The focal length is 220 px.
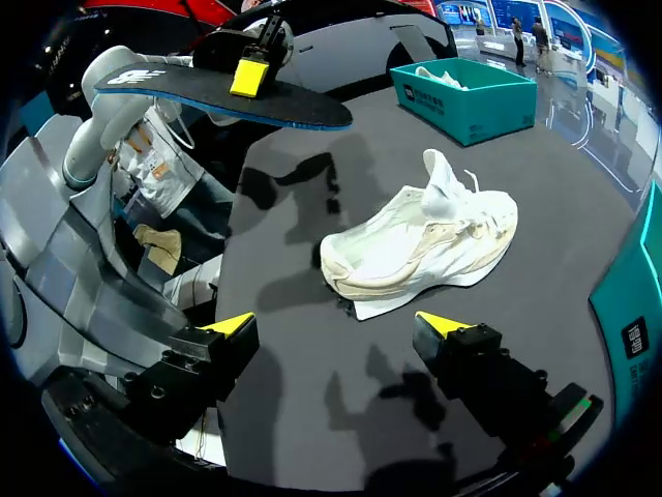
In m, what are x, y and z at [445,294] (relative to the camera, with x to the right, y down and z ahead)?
(0.144, 0.074, 0.257)

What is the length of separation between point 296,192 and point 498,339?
501 mm

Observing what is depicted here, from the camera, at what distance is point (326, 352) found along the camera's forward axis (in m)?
0.267

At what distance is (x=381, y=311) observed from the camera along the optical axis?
0.267 meters

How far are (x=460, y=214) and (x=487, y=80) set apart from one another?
0.651 meters

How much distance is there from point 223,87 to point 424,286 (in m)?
0.299

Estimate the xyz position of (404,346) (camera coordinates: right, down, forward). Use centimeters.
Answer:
(8.5, 13.3, 23.7)

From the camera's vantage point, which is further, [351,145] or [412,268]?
[351,145]

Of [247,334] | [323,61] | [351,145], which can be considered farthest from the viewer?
[323,61]

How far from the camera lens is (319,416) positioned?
0.693ft

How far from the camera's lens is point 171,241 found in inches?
57.97

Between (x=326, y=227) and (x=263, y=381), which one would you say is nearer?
(x=263, y=381)

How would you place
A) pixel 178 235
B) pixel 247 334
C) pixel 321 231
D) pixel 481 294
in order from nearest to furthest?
pixel 247 334, pixel 481 294, pixel 321 231, pixel 178 235

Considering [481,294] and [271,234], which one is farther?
[271,234]

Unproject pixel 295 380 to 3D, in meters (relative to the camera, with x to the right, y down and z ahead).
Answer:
(-0.056, 0.195, 0.252)

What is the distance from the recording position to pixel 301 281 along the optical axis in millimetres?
352

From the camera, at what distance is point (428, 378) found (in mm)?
202

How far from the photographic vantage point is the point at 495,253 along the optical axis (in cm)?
22.4

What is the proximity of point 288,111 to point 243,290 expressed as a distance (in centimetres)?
33.9

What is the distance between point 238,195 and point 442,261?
0.604 m

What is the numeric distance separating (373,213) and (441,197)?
8.12 inches

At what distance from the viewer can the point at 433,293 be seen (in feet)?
0.868

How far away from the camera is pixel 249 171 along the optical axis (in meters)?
0.705
